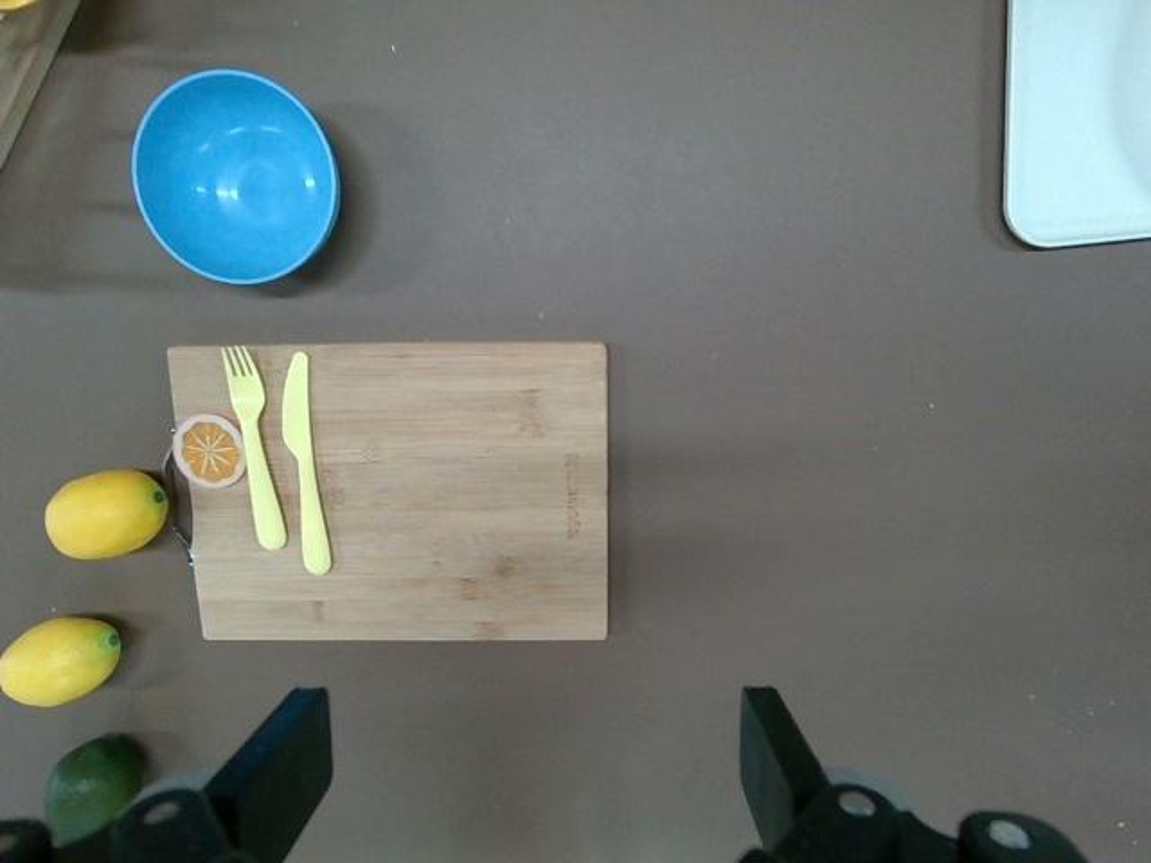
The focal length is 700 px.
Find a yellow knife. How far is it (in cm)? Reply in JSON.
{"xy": [308, 459], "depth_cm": 53.0}
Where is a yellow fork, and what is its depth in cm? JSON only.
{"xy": [254, 441], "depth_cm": 52.5}
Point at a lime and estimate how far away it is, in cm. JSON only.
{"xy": [90, 784], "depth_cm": 54.9}
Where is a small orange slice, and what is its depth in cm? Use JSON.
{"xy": [209, 452], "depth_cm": 52.7}
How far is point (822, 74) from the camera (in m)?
0.489
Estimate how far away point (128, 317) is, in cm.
52.4
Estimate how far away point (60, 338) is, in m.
0.527
